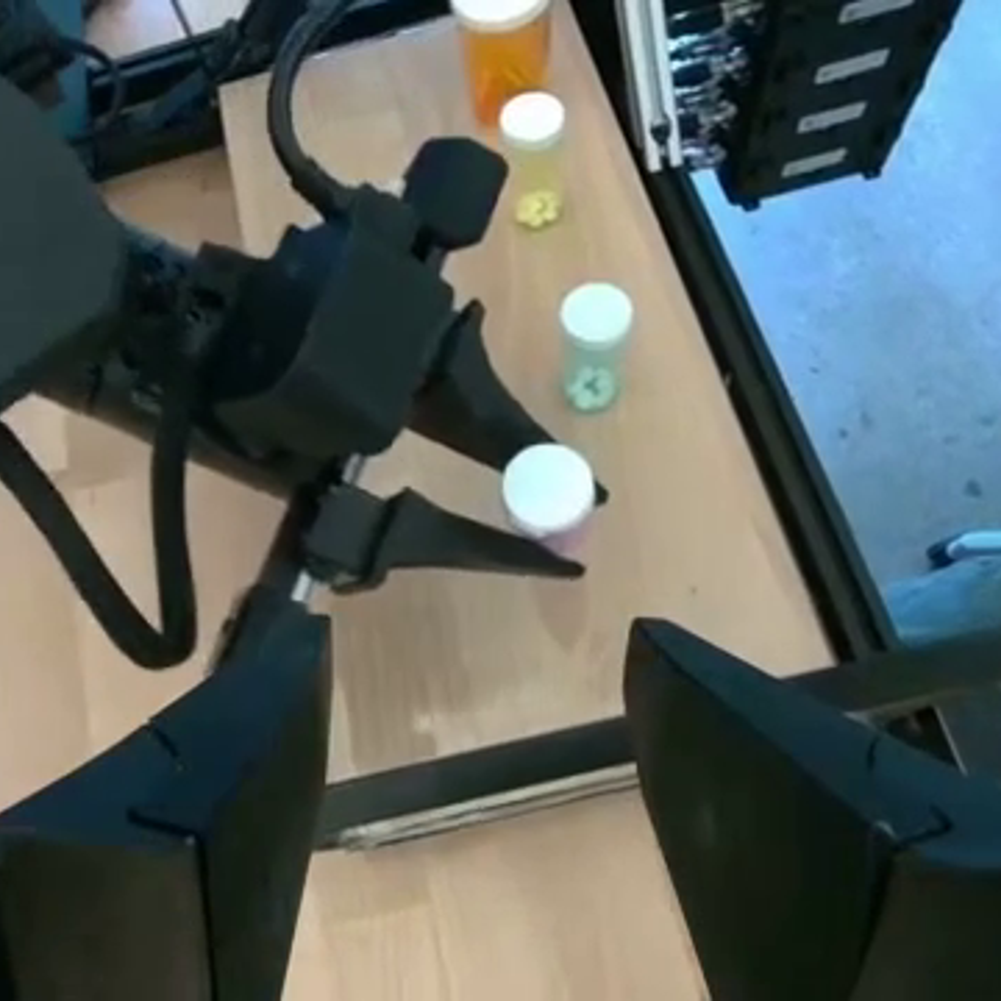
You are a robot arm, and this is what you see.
the white cap at [549, 482] width, estimated: 1 inch.
dist the small orange bottle at [518, 43] to the white cap at [549, 482]: 10 inches.
estimated depth of the small orange bottle at [518, 43]: 16 inches.
